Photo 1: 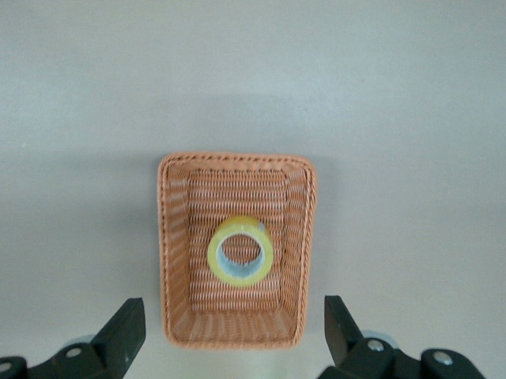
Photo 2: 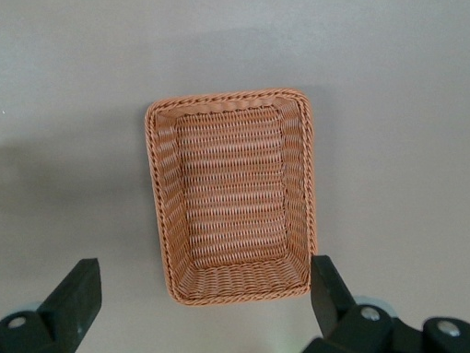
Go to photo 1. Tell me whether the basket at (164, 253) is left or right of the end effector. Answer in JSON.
{"result": "left"}
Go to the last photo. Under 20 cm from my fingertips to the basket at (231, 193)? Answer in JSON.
{"result": false}
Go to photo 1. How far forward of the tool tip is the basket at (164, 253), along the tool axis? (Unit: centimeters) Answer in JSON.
{"result_cm": 31.8}
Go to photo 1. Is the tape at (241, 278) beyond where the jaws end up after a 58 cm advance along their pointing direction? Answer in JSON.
{"result": false}
